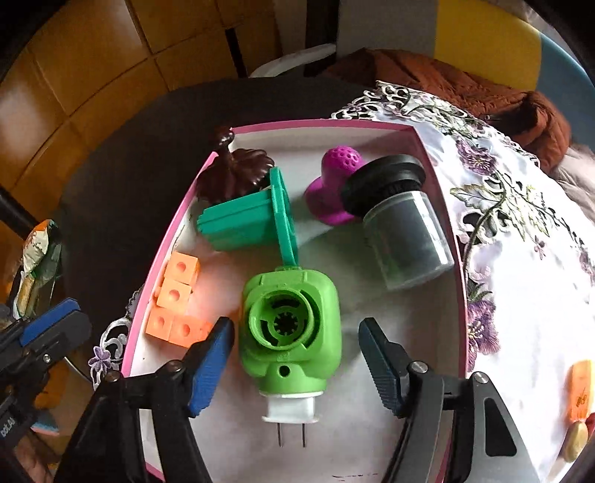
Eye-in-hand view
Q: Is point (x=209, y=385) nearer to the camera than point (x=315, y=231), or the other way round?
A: point (x=209, y=385)
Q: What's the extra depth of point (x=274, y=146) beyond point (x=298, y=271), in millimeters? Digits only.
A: 100
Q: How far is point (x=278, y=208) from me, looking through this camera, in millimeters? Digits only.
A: 127
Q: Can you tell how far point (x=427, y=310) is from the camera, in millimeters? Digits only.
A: 120
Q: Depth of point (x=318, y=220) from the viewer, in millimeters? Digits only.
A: 163
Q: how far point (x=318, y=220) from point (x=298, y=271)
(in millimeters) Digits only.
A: 65
